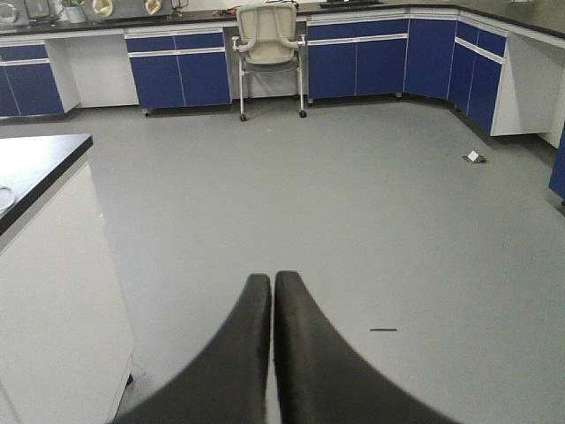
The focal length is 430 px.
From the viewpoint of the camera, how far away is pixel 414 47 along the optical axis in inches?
132.54

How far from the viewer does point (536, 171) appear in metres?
2.37

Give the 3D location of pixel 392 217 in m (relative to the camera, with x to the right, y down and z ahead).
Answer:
(0.567, 0.118, 2.046)

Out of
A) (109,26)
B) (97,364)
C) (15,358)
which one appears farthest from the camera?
(109,26)

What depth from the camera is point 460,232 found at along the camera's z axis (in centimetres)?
190.7

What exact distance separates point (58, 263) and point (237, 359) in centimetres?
98.5

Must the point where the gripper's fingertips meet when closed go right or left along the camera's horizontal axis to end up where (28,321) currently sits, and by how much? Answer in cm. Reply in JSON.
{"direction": "left", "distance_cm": 46.0}

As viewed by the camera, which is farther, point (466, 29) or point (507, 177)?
point (466, 29)

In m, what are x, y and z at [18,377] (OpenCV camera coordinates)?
(-0.459, 0.335, 0.790)

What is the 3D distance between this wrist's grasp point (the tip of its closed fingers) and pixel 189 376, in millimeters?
53

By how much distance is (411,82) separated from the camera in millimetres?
3506

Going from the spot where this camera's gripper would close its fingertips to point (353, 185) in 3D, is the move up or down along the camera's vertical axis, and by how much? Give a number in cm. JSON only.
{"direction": "up", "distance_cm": 7.2}

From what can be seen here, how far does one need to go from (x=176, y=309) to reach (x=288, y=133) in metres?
1.83

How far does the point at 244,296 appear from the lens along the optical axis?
3.86 inches

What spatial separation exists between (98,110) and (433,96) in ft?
9.51

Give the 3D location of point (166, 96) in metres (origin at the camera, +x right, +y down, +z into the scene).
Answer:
(-0.876, -0.798, 3.621)

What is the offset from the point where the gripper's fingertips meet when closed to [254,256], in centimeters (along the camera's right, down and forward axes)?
(-7.3, 24.2, 172.6)

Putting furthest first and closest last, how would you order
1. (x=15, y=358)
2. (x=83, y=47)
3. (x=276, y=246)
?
(x=83, y=47)
(x=276, y=246)
(x=15, y=358)

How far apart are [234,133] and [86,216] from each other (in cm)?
221.4

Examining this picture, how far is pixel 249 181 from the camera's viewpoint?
2.49 m

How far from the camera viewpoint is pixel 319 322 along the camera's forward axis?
3.51 inches

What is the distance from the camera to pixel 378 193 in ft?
7.41

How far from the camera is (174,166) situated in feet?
9.06

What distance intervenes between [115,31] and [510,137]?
2938 mm

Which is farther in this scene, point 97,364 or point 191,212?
point 191,212

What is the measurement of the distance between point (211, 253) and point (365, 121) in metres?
1.84

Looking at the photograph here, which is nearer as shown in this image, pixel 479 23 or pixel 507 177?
pixel 507 177
